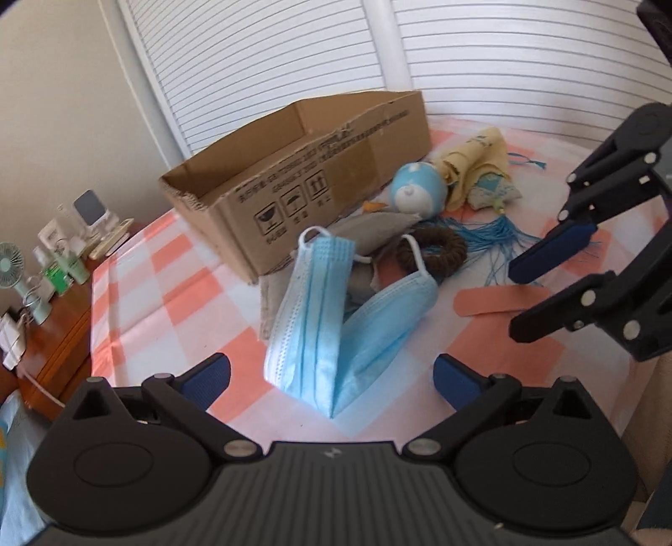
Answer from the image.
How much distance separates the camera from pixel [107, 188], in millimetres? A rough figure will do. ~748 mm
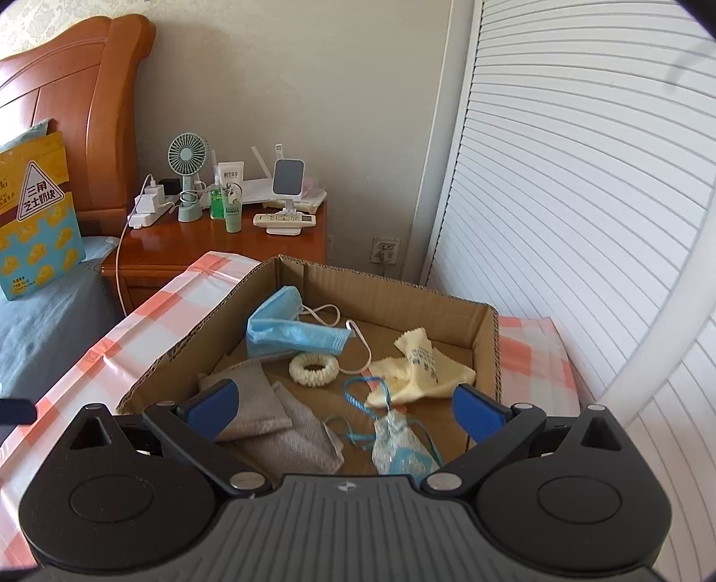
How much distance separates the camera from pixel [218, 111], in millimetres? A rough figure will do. ~744 mm
